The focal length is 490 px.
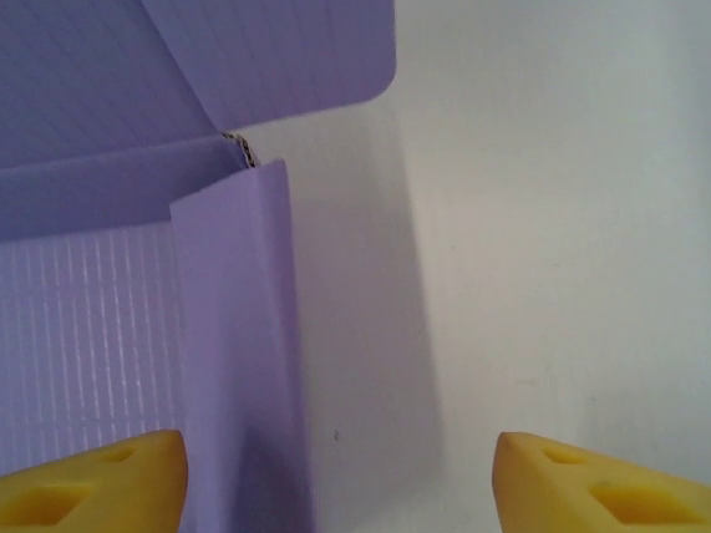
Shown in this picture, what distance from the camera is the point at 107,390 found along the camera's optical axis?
0.446ft

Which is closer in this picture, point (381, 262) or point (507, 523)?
point (507, 523)

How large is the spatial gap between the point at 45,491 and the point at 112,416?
72mm

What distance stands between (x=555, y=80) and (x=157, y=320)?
0.128 meters

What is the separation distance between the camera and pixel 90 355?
0.447 ft

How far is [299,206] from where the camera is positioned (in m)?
0.135

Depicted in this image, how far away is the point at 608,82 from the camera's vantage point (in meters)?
0.130

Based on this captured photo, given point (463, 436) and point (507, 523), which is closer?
point (507, 523)

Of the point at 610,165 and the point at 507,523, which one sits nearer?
the point at 507,523

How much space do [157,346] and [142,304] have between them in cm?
1.3

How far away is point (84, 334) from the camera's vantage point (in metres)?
0.137

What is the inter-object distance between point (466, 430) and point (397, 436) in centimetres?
1.8

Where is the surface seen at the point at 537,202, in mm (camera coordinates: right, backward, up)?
(48, -130, 17)

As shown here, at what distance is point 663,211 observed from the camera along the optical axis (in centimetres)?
12.8

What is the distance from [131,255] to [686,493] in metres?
0.134

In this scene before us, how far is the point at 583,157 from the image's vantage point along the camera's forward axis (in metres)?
0.130

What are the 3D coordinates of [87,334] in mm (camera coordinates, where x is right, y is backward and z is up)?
(-77, -137, -20)

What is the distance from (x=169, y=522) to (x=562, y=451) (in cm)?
6.9

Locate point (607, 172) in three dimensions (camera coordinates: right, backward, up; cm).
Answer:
(6.6, -12.9, 2.5)

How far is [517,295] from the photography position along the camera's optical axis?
0.130 metres

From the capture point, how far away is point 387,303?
13.2 cm
